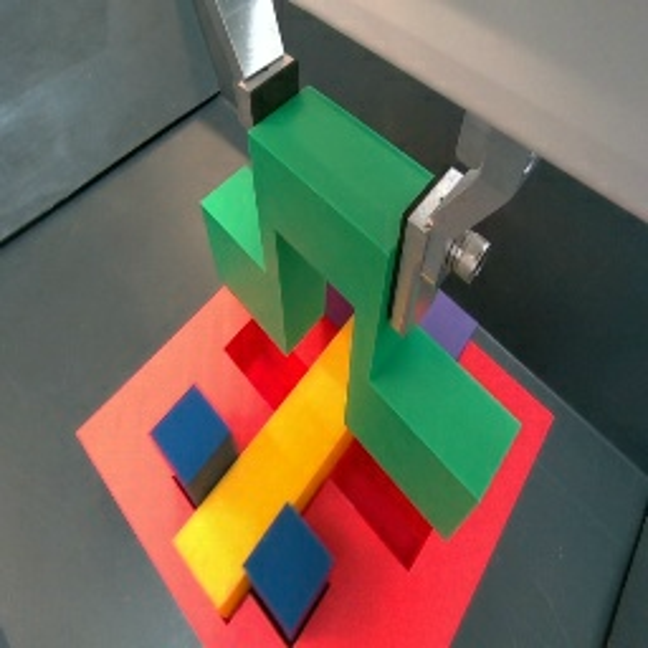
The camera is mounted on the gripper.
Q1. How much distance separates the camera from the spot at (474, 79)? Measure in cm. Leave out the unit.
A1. 7.1

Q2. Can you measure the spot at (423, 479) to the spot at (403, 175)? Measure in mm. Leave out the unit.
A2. 90

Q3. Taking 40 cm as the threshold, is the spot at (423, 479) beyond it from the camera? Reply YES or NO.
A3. NO.

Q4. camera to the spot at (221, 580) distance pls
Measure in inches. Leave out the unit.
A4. 7.8

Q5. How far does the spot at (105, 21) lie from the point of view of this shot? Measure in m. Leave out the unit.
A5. 0.425

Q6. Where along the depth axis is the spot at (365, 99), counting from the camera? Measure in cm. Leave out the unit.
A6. 36.8

